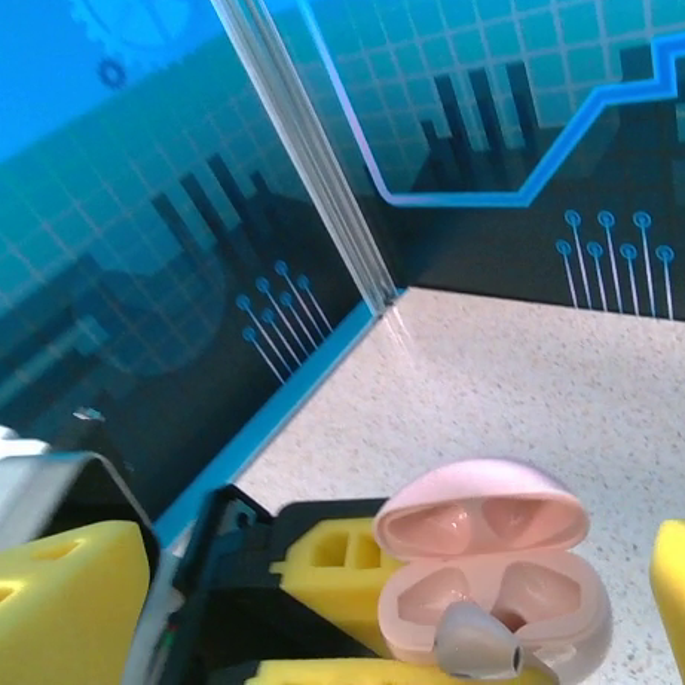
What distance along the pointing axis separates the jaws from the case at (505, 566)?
Approximately 0.023 m.
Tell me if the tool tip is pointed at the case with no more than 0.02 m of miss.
No.
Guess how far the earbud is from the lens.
Approximately 0.109 m.
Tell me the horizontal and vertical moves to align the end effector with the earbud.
0.015 m right, then 0.029 m down.
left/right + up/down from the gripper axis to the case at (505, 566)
0.024 m right, then 0.029 m down.
